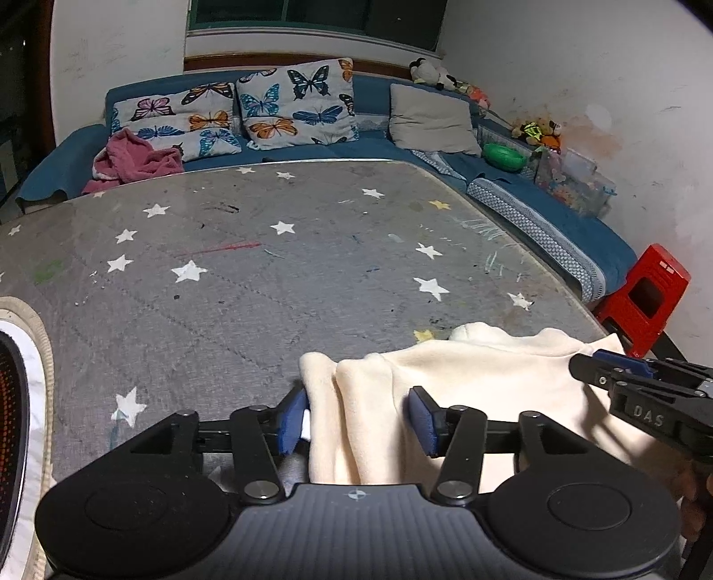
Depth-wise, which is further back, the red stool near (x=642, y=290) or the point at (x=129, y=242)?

the red stool near (x=642, y=290)

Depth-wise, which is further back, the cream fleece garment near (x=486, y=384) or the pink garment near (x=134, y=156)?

the pink garment

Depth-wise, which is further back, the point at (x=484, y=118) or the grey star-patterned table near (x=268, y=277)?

the point at (x=484, y=118)

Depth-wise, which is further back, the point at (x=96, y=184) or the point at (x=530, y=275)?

the point at (x=96, y=184)

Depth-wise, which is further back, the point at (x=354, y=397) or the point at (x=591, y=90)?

the point at (x=591, y=90)

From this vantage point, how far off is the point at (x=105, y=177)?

87.4 cm

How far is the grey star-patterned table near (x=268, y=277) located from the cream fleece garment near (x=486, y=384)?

16.9 cm

